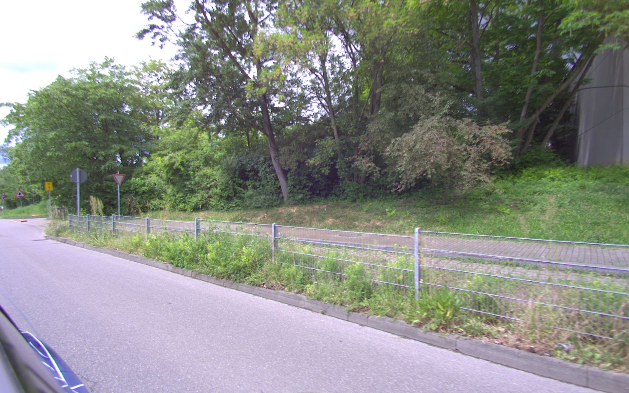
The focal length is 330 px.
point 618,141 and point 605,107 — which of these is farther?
point 605,107

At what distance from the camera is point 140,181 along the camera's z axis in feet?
79.8

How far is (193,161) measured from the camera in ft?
68.8

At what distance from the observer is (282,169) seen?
16.7 metres

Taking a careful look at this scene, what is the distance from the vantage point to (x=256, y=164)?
1772 cm

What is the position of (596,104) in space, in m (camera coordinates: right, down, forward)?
(16.37, -5.01, 18.64)

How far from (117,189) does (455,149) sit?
23.3 metres

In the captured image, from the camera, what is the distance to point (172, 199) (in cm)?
2172

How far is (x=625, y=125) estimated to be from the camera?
14.9 meters

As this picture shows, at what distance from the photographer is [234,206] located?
18714 mm

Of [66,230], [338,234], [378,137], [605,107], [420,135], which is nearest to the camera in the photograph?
[420,135]

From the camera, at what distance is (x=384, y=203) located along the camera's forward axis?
13853mm

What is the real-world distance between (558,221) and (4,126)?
32589mm

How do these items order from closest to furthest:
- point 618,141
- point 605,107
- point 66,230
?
point 66,230, point 618,141, point 605,107

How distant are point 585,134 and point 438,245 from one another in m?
19.7

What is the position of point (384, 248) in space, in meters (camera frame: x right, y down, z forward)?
(1.91, 1.31, 8.30)

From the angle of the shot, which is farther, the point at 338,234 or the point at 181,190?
the point at 181,190

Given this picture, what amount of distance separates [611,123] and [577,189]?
9218 millimetres

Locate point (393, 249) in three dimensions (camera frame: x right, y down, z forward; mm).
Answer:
(2087, 1288, 8080)

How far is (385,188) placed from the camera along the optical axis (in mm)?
15100

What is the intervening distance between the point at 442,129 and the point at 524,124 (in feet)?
19.8

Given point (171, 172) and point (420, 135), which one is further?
point (171, 172)

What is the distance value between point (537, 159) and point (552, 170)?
5.79 ft
